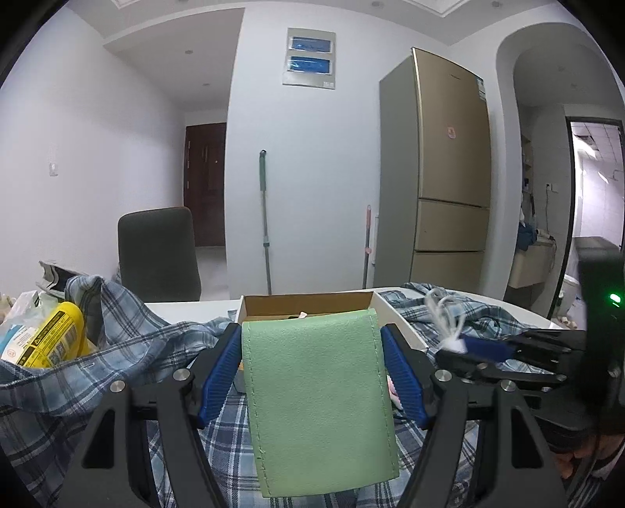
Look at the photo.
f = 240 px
[INFO] the pale green leather-look pouch at column 316, row 403 z distance from camera: 93 mm
[INFO] depth to point column 300, row 231: 1451 mm
[INFO] measured depth of point column 173, row 284: 958 mm
[INFO] point column 133, row 192 distance from viewpoint: 2004 mm
